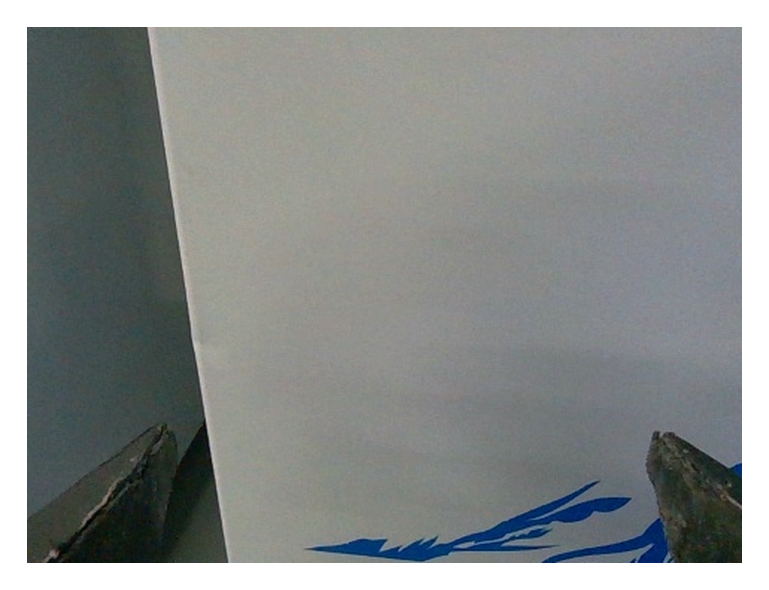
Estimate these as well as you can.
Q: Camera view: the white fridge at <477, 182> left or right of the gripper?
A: right
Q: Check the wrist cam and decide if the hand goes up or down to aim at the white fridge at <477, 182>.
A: up
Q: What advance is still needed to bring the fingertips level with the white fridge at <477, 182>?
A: 7.3 cm
